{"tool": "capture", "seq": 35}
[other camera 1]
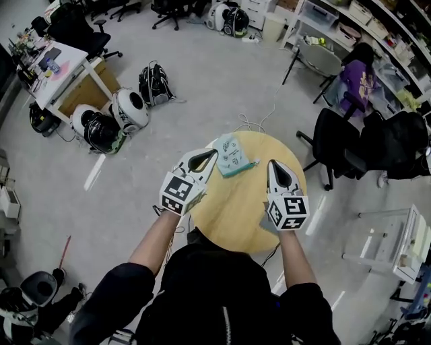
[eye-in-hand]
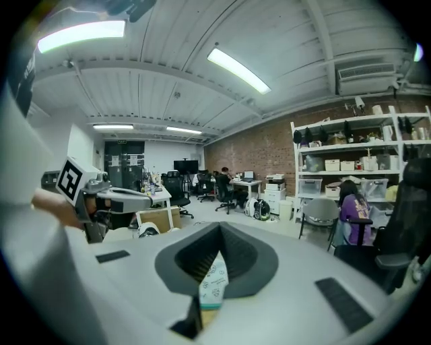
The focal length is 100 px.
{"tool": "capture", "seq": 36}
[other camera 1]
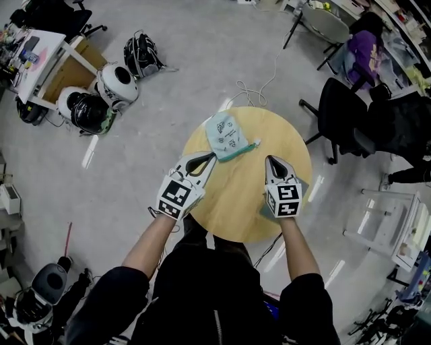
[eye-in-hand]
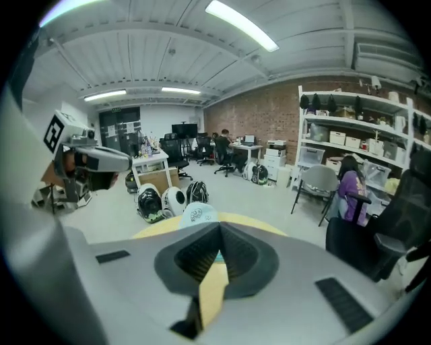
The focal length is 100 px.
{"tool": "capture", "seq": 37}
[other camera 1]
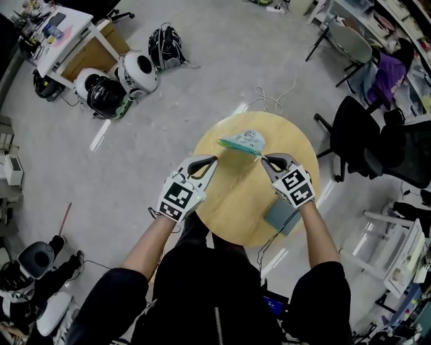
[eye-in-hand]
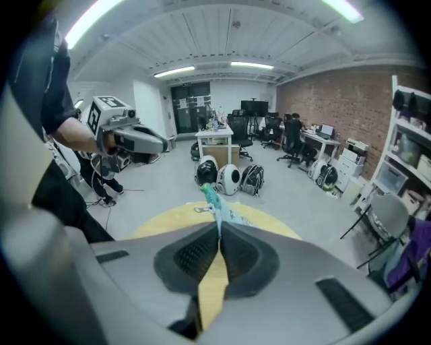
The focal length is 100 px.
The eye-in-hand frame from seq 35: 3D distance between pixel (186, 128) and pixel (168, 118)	75 cm.
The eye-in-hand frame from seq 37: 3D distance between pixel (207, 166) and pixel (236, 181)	47 cm.
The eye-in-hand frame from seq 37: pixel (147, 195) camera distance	153 cm.
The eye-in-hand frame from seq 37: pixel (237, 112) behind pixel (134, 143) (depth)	214 cm.
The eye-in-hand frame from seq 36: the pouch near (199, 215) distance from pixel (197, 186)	109 cm.
